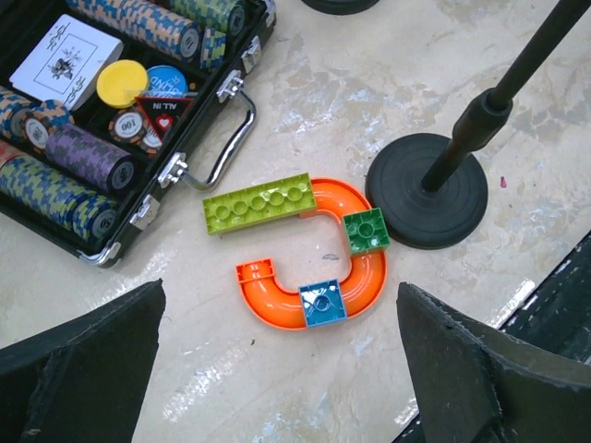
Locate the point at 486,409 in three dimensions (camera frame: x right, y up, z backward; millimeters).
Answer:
(38, -38, -78)

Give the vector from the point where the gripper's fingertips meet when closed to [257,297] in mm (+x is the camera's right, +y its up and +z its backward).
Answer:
(-26, -38, -183)

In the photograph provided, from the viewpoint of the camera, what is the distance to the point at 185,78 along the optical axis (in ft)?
1.295

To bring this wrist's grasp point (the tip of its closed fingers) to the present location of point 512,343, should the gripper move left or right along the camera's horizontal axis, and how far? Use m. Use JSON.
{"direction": "right", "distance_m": 0.054}

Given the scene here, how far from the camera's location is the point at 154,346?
139 mm

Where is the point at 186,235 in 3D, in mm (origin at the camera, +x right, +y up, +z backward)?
(-99, -13, -362)

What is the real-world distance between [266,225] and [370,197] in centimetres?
9.8

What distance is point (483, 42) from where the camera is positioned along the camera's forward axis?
411 mm

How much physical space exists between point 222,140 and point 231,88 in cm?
5.1

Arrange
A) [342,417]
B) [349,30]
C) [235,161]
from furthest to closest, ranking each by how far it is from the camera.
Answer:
[349,30] → [235,161] → [342,417]

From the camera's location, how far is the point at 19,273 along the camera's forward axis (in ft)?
1.169

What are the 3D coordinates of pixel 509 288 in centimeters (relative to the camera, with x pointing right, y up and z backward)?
(18.6, -5.8, -34.0)

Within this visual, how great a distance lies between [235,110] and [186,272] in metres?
0.166

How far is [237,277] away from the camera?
33.1 centimetres

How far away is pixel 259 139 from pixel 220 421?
0.252 m

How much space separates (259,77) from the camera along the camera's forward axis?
1.333ft

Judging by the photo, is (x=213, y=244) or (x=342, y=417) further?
(x=213, y=244)

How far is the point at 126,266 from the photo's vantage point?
13.99 inches

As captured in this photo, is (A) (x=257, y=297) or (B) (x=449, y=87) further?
(B) (x=449, y=87)

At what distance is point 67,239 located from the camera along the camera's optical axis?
331 millimetres

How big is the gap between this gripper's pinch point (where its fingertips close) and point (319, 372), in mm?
205

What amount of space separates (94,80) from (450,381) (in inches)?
16.14

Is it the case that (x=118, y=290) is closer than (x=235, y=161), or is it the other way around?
(x=118, y=290)

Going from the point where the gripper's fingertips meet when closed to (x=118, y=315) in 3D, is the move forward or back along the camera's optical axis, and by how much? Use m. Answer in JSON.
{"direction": "back", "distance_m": 0.040}

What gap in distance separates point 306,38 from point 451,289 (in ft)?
0.957

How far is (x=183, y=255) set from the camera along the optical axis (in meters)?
0.357

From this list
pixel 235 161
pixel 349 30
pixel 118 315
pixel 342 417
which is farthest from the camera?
pixel 349 30
